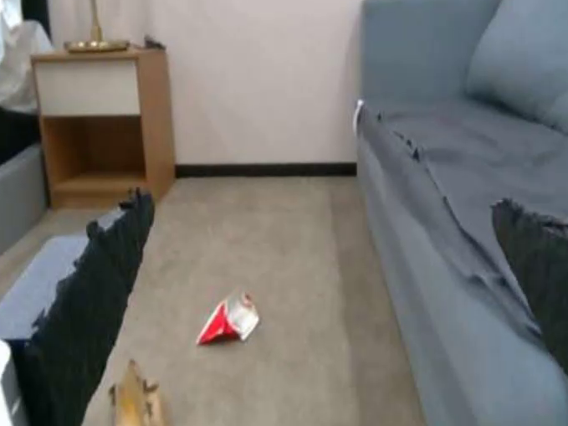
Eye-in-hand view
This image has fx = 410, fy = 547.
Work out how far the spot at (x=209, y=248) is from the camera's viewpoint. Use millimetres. Its depth is about 1282 mm.
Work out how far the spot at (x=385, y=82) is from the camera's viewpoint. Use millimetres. Its depth is about 1554 mm.
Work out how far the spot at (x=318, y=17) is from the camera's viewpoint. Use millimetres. Its depth is about 1670 mm.
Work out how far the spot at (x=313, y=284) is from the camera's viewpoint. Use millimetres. Its depth is about 1098 mm.
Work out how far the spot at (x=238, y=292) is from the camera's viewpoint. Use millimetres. Its depth is about 1073 mm.
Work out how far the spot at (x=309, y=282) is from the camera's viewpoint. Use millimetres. Its depth is about 1106 mm.
